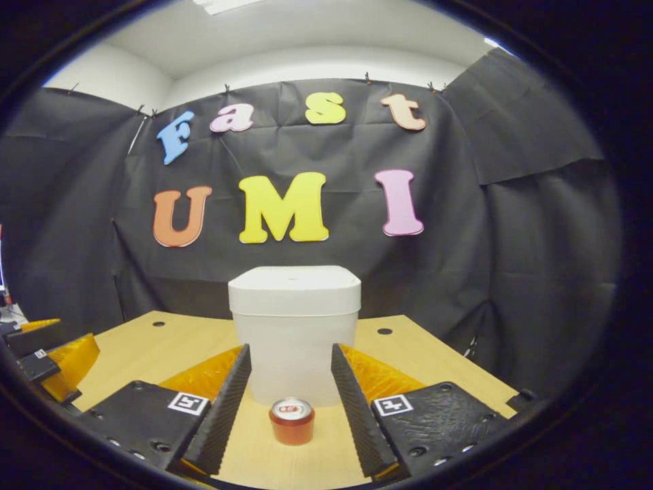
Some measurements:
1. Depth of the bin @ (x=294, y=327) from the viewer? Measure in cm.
About 29.2 centimeters.
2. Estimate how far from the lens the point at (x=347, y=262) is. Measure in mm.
About 820 millimeters.
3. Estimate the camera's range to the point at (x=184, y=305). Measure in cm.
About 77.1 centimeters.
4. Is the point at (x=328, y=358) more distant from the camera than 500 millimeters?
No.
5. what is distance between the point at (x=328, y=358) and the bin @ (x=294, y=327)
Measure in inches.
About 3.5 inches.
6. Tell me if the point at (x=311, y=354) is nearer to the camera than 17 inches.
Yes.
